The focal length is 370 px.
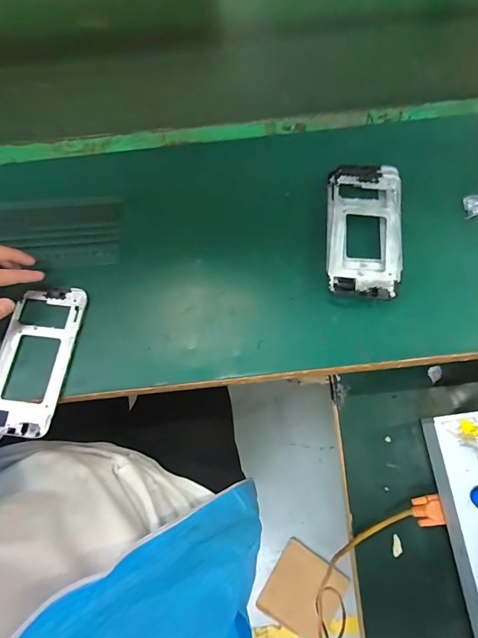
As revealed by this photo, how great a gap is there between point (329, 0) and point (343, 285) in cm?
62.6

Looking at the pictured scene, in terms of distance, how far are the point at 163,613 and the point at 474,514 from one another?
12.61 inches

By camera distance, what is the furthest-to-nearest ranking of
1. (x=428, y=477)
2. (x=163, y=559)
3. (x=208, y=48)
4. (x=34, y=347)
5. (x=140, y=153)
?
(x=208, y=48)
(x=140, y=153)
(x=428, y=477)
(x=34, y=347)
(x=163, y=559)

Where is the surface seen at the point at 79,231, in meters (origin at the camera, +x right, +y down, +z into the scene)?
(-0.191, -0.105, 0.457)

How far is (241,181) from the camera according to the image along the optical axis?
538 mm

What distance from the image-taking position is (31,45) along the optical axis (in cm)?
59.8

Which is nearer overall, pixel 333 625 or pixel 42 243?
pixel 42 243

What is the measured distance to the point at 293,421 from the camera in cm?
107.6

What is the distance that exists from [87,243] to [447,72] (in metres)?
0.59

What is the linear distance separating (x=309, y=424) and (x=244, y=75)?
0.87 meters

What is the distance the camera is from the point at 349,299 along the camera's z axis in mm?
390

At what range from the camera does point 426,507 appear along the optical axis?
0.42 metres

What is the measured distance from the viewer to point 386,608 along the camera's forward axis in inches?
16.56

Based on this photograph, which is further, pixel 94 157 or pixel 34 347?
pixel 94 157

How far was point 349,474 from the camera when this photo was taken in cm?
47.4

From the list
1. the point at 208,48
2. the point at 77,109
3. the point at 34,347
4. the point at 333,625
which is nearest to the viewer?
the point at 34,347

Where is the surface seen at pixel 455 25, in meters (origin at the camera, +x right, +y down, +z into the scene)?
(0.321, -0.432, 0.532)

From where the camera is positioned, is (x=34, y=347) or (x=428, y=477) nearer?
(x=34, y=347)

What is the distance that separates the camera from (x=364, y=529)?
1.448 feet

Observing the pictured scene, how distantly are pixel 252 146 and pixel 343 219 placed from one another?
0.17 meters

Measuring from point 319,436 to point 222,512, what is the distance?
0.67 m

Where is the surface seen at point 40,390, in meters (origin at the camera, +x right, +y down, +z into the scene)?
(-0.203, 0.074, 0.389)

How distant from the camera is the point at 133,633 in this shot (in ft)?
0.76
